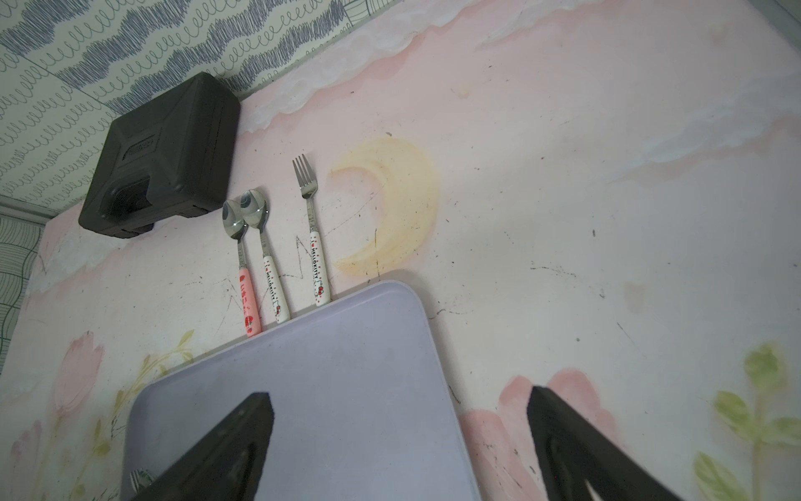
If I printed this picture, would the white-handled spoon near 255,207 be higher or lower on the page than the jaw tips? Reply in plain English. The white-handled spoon near 255,207 is higher in the picture.
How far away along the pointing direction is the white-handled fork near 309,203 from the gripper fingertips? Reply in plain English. The white-handled fork near 309,203 lies ahead of the gripper tips, along the gripper axis, by 0.260 m.
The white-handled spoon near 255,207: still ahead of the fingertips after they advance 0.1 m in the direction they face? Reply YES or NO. YES
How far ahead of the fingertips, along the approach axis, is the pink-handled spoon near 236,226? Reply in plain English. The along-axis distance from the fingertips to the pink-handled spoon near 236,226 works out to 0.276 m.
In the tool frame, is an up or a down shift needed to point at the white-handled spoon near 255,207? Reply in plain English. In gripper coordinates, the vertical direction toward the white-handled spoon near 255,207 is down.
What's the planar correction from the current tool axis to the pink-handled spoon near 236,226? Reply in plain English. Aligning the claw with the pink-handled spoon near 236,226 in the gripper's own frame takes 0.213 m left and 0.055 m down.
